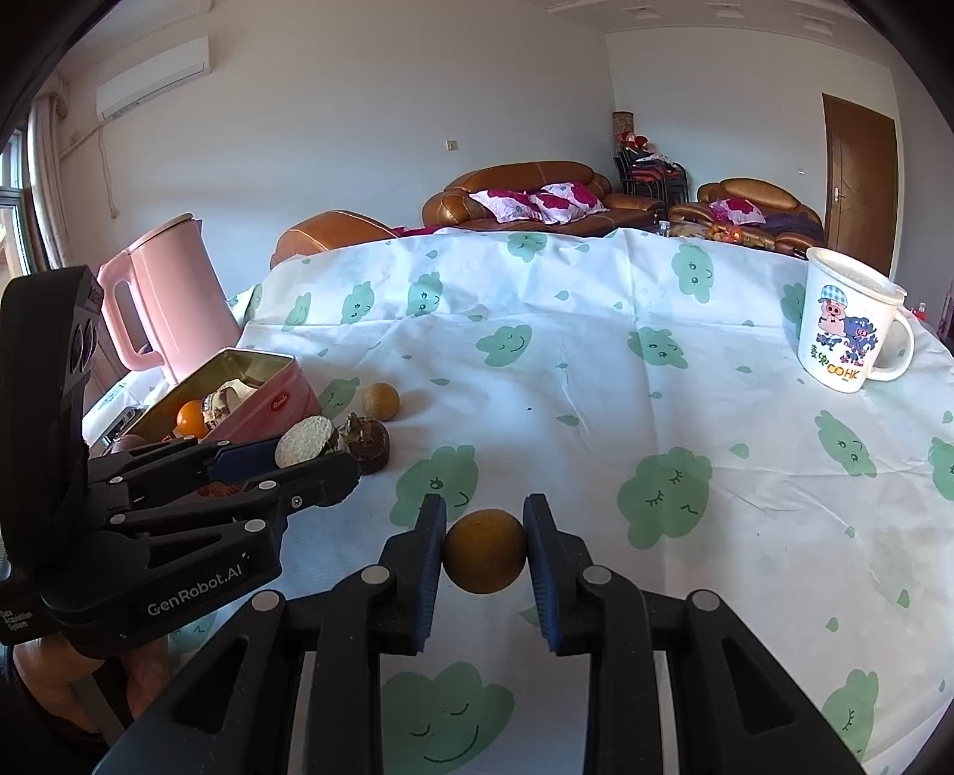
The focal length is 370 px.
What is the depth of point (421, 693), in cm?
10.8
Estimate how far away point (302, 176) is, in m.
1.838
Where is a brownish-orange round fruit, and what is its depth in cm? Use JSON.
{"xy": [485, 547], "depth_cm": 10.0}
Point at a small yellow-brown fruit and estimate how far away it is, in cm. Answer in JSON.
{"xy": [382, 402], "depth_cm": 23.6}
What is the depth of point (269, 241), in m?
1.911
